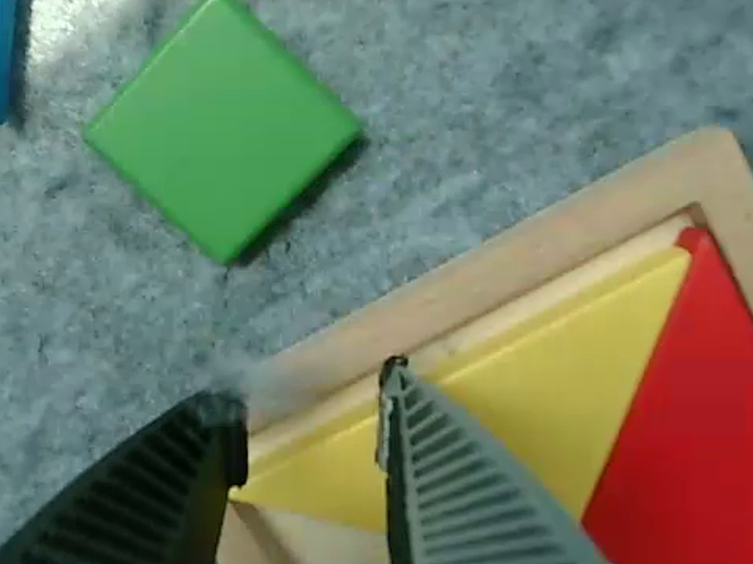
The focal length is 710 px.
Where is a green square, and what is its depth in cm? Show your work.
Location: (221, 128)
Opposite edges: (148, 58), (296, 194)
Apparent span = √((296 - 148)² + (194 - 58)²) = 201 px
True span ≈ 3.3 cm
Depth = focal length · true span / apparent span = 710 · 3.3 / 201 = 11.7 cm
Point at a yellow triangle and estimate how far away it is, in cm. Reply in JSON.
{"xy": [551, 384], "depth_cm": 12.9}
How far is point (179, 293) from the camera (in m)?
0.14
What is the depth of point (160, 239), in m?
0.14
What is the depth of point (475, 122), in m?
0.13
